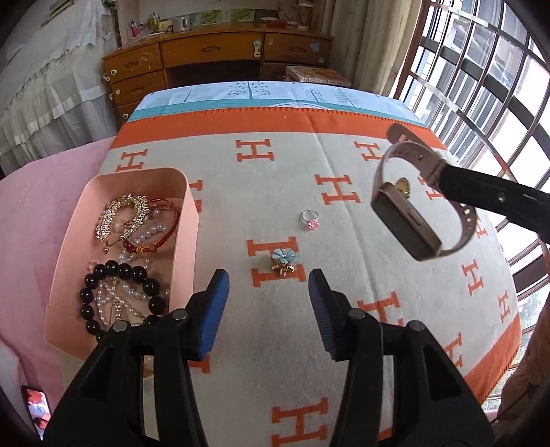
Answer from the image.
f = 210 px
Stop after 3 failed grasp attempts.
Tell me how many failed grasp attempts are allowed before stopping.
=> Stop after 3 failed grasp attempts.
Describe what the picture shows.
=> Two black grippers work over a cloth-covered table with a pink box of jewelry, a few small loose pieces and a watch-like metal band held at the right.
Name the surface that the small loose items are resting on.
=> A table with a patterned cloth
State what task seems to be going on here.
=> Jewelry and accessories seem to be being sorted or put away into the pink box.
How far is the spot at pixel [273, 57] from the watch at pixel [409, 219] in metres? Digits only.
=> 1.082
